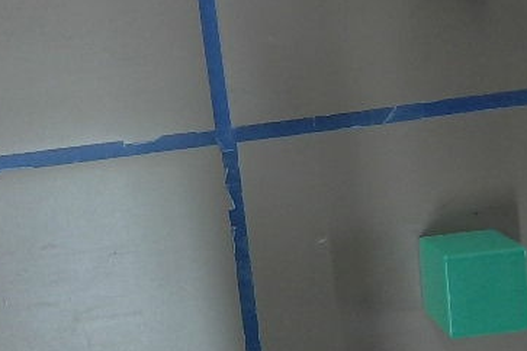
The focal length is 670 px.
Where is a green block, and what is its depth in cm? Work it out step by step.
Location: (474, 273)
Edge pixels: (470, 233), (480, 334)
Size in pixels = sqrt((480 - 470)^2 + (334 - 233)^2) = 101 px
Real size ≈ 6.2 cm
Distance = focal length * real size / size in pixels = 670 * 6.2 / 101 = 41.1 cm
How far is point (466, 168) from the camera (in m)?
0.431
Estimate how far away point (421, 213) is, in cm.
43.3
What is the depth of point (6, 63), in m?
0.412
